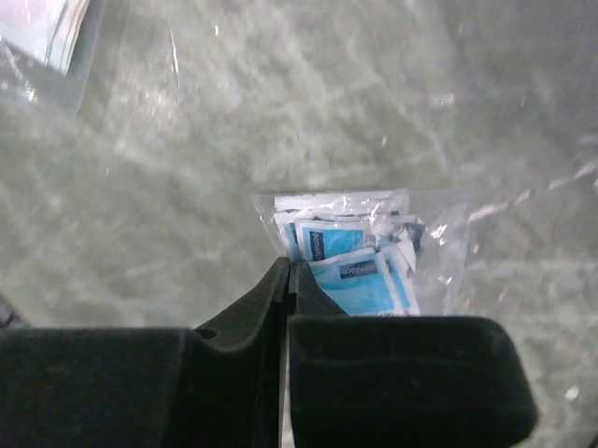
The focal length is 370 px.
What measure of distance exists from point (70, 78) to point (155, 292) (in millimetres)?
91

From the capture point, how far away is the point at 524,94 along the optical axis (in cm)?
13.0

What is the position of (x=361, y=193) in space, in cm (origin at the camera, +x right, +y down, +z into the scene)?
(2.2, -1.1, 14.5)

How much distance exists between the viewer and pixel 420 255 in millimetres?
156

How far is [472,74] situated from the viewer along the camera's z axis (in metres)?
0.128

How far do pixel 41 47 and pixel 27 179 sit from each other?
5.1 centimetres

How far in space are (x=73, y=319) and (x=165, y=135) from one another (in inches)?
4.02

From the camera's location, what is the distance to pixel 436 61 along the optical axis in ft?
0.414

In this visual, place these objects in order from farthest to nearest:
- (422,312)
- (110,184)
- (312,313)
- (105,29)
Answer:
1. (422,312)
2. (110,184)
3. (105,29)
4. (312,313)

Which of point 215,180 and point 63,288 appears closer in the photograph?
point 215,180

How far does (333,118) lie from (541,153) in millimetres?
81

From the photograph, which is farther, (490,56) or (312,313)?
(490,56)

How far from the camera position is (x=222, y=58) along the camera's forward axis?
126 millimetres

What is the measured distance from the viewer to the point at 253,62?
12.7 cm

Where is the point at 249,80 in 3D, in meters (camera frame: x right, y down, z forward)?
(-0.020, -0.050, 0.129)

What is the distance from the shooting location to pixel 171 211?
0.488 feet

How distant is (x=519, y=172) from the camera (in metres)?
0.141
